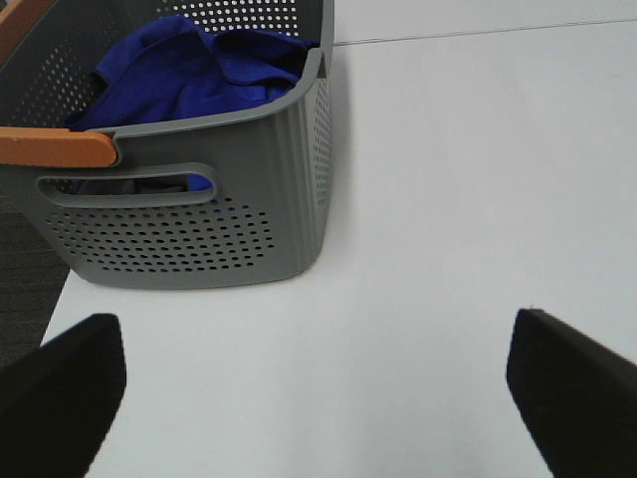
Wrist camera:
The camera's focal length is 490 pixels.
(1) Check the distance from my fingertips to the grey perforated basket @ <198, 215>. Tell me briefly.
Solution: The gap is 25.3 cm.
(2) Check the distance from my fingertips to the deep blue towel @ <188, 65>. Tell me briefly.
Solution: The gap is 44.1 cm.
